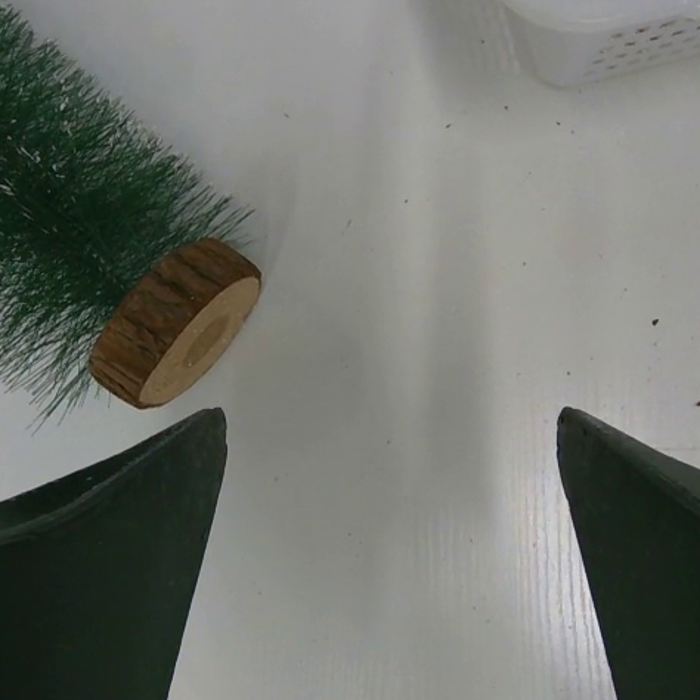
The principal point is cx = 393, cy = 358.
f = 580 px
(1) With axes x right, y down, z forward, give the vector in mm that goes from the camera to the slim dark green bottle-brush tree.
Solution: (-156, -56, 279)
